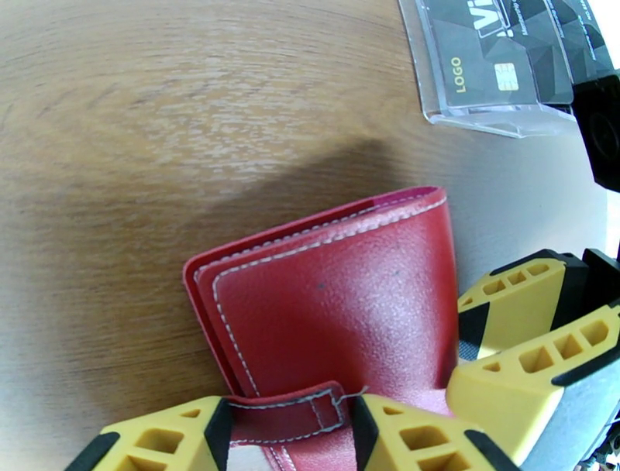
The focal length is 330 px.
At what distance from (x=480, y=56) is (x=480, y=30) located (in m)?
0.012

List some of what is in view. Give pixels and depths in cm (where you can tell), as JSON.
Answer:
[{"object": "clear stand", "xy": [484, 120]}, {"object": "card holder", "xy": [333, 310], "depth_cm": 7.8}, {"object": "credit cards", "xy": [488, 70], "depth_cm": 9.1}, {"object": "wooden table", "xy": [139, 116], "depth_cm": 7.0}]

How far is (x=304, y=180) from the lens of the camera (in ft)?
0.302

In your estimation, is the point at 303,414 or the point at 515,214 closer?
the point at 303,414

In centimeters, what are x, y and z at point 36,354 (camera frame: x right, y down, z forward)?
(-7.3, 3.1, 6.3)

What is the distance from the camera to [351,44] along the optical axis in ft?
0.303

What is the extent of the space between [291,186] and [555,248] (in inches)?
8.72

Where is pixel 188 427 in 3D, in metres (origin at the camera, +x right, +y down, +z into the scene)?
(-0.027, 0.046, 0.069)

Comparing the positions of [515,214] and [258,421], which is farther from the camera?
[515,214]

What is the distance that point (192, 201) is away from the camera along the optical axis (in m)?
0.079

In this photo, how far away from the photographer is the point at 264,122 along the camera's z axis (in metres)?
0.085

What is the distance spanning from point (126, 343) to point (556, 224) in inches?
10.45

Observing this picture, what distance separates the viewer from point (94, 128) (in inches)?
2.58

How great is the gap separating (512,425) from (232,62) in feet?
0.422

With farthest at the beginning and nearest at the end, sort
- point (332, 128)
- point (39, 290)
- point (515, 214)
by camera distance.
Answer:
point (515, 214), point (332, 128), point (39, 290)

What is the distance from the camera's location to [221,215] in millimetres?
83

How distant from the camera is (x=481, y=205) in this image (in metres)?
0.130

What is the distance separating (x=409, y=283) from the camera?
81 mm
